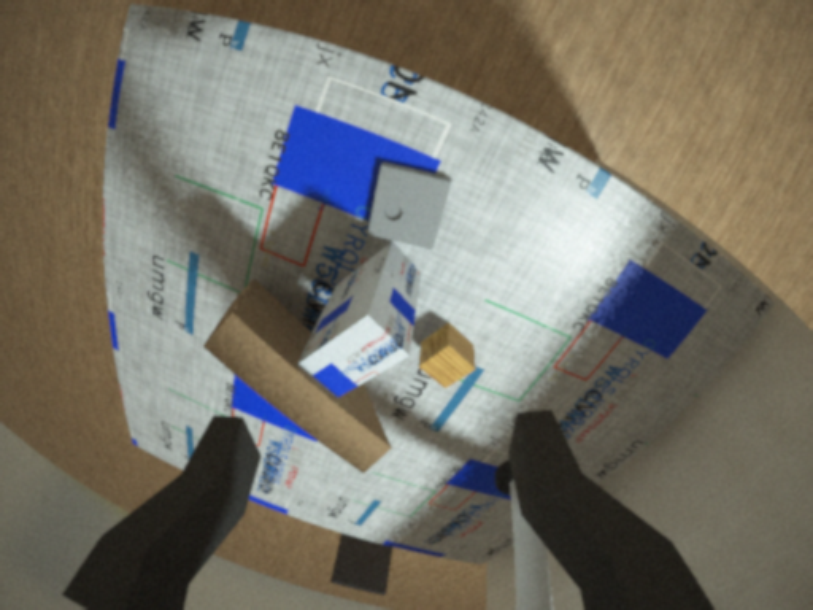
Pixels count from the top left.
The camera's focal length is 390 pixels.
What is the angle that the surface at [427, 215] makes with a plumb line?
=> 90°
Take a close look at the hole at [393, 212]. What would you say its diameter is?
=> 0.016 m
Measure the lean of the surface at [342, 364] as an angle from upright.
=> 90°
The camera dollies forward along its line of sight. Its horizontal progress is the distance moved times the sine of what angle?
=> 33°
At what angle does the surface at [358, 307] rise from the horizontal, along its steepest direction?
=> 90°
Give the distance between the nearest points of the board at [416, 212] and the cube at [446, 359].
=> 0.089 m
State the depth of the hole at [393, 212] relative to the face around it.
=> 0.004 m
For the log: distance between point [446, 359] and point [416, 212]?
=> 0.148 m
